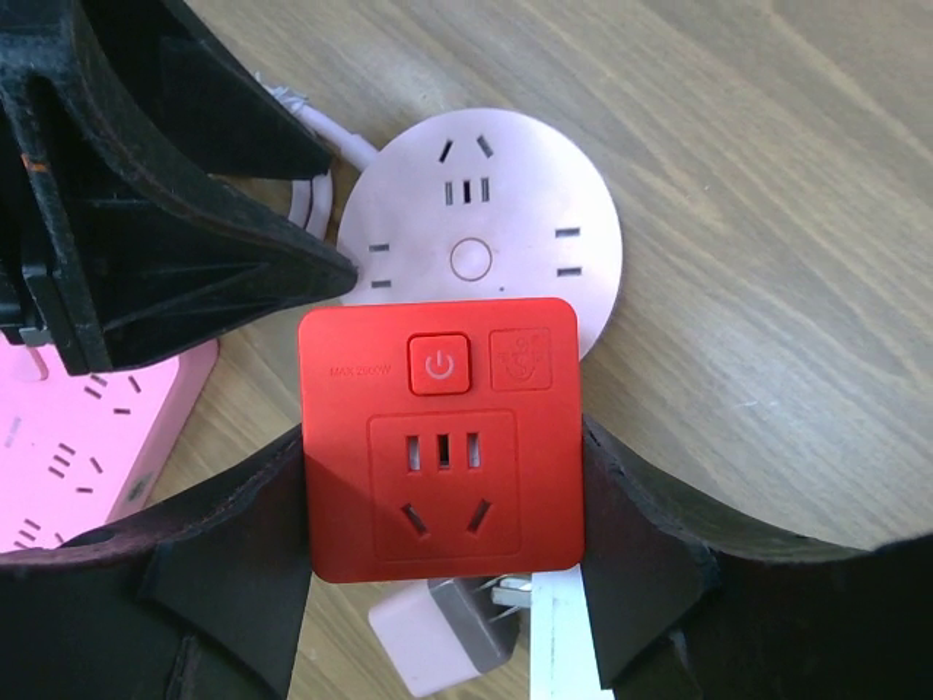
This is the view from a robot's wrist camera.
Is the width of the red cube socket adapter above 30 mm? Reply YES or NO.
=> YES.
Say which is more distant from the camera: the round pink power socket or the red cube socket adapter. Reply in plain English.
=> It would be the round pink power socket.
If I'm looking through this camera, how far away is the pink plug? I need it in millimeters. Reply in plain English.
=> Roughly 211 mm.
